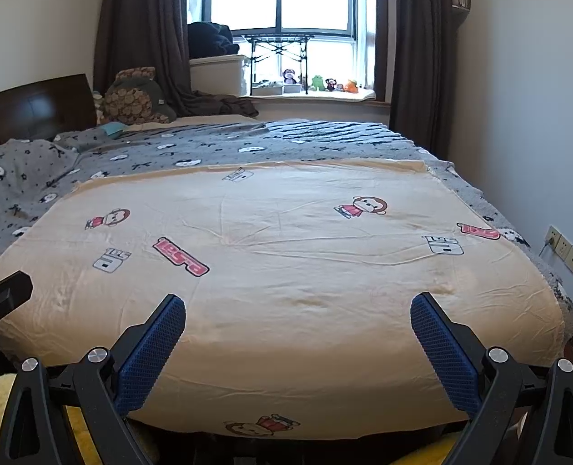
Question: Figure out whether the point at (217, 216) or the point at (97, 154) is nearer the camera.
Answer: The point at (217, 216)

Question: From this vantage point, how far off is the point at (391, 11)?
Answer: Approximately 136.9 centimeters

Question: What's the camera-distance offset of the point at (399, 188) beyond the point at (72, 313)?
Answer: Approximately 33.7 centimeters

